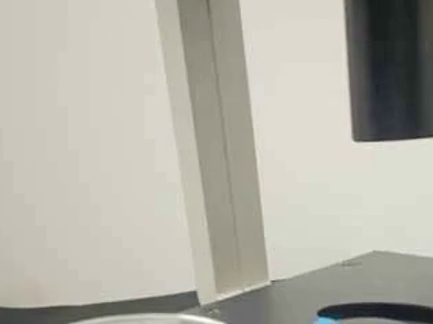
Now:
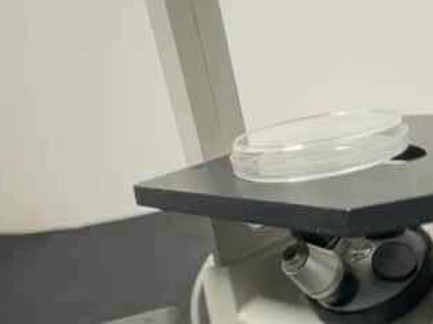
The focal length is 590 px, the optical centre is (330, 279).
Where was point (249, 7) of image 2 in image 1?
[281, 112]
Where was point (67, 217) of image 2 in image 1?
[70, 293]
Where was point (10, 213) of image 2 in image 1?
[12, 285]
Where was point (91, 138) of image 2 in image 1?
[107, 217]
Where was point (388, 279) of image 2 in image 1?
out of view
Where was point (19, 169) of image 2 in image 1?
[29, 242]
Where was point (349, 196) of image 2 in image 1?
out of view
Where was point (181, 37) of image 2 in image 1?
[208, 162]
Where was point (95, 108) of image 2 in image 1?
[115, 188]
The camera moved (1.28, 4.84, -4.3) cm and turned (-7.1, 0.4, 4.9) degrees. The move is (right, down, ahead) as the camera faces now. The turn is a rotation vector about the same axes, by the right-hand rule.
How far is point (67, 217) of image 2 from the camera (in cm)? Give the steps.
Match in image 1: (70, 293)
Lens distortion: small
Without the rotation = (70, 293) rotated by (7.1, -0.4, -4.9) degrees = (63, 242)
Disparity in y = 242 - 217 = 25 px
Pixels from centre = 242 - 279 = -37 px
Depth = (focal length * move down - pixels from centre * move ahead) / disparity = (590 * 4.84 - (-37) * (-4.3)) / 25 = (2855.6 - 159.1) / 25 = 2696.5 / 25 = 107.9 cm
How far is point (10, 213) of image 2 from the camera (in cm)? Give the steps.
Match in image 1: (12, 285)
Lens distortion: too large to triangulate
Estimated depth ≈ 107.8 cm
